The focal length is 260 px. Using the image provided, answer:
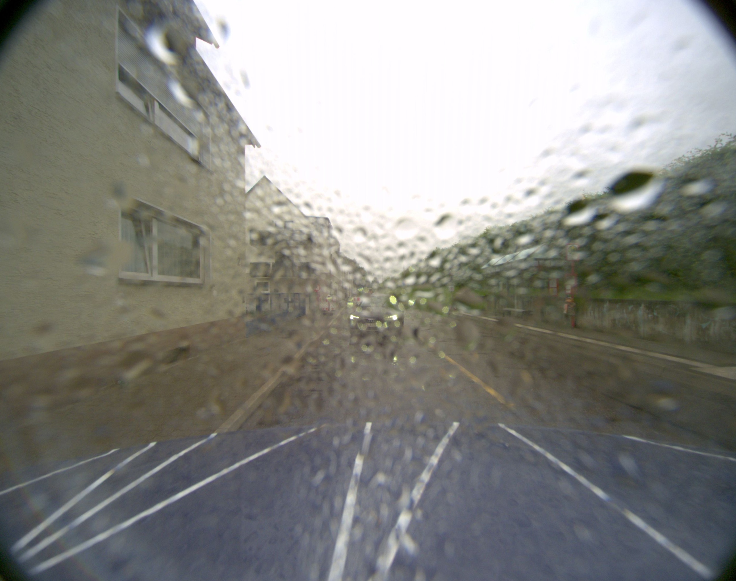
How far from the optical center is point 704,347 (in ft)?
18.7

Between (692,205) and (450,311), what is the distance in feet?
39.6

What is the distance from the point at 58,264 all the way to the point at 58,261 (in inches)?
1.2

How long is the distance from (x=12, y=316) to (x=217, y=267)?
4.12 metres

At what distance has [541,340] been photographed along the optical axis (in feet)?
26.1

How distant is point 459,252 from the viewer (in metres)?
23.7

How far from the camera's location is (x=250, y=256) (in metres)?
24.5

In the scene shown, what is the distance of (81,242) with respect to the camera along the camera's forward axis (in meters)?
3.49

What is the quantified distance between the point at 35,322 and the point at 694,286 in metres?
14.3

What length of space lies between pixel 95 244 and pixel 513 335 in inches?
434

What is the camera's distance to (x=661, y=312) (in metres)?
6.54

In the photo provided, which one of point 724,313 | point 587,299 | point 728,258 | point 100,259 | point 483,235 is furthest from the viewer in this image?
point 483,235

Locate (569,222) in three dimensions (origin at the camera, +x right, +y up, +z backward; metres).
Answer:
(8.83, 3.12, -11.41)

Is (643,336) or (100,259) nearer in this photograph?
(100,259)

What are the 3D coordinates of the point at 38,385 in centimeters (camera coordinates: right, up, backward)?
(-384, -106, -300)

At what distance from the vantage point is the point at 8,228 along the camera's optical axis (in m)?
2.77

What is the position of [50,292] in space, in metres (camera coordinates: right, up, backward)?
(-3.87, 0.00, -3.13)

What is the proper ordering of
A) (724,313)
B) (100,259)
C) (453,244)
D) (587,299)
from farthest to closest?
(453,244) > (587,299) > (724,313) > (100,259)

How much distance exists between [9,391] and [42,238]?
1.73 meters

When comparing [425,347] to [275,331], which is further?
[275,331]

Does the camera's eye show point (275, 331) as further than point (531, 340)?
Yes

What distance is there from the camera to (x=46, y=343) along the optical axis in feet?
10.1

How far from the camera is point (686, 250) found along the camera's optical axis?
7.59 metres
